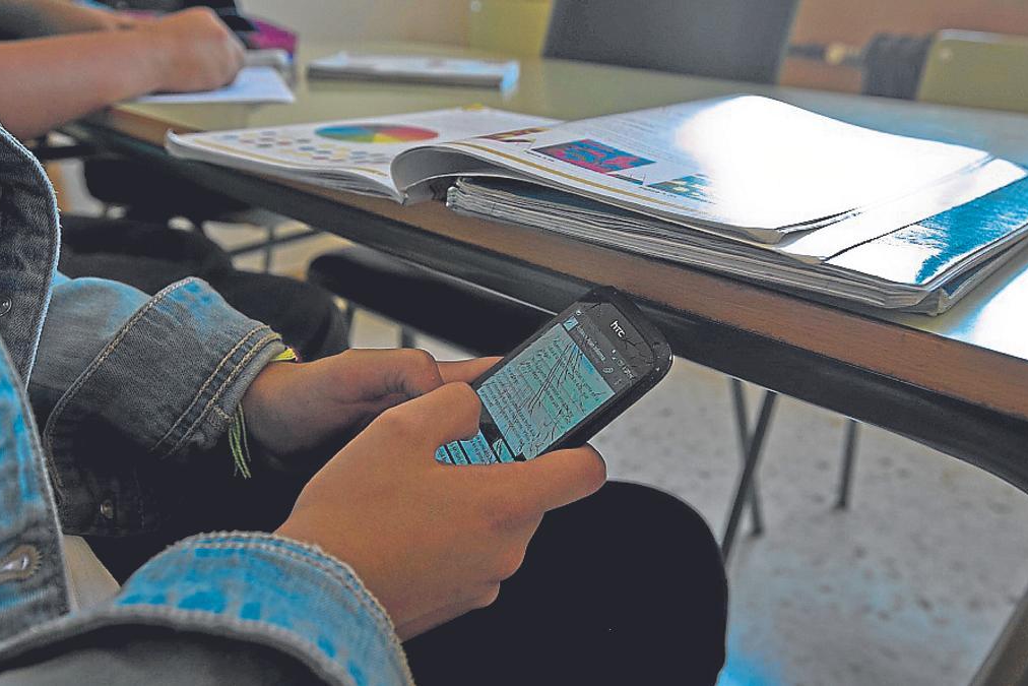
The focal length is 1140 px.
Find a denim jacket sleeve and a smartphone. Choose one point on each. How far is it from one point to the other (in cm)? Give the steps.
Denim jacket sleeve: pixel (134, 392), depth ≈ 53.0 cm
Smartphone: pixel (565, 382), depth ≈ 48.2 cm
Difference across the image ≈ 19.8 cm
Depth difference = 53.0 - 48.2 = 4.8 cm
Distance = √(difference across the image² + depth difference²) = √(19.8² + 4.8²) = 20.4 cm
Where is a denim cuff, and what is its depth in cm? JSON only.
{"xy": [270, 603], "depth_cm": 36.6}
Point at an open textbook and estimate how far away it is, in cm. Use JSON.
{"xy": [701, 190], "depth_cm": 48.6}
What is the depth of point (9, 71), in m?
0.76
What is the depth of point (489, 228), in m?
0.53
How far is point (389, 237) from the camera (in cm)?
56.9
